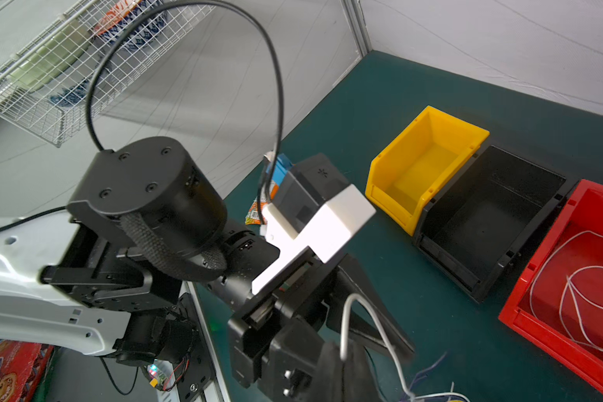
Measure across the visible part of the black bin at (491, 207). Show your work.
Actual span ~ 18.6 cm
Edge pixels: (441, 269), (527, 161)
Span in the image = sqrt((527 - 441)**2 + (269 - 161)**2) = 138 px
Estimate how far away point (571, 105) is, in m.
0.474
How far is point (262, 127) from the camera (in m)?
0.718
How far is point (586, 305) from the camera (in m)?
0.319
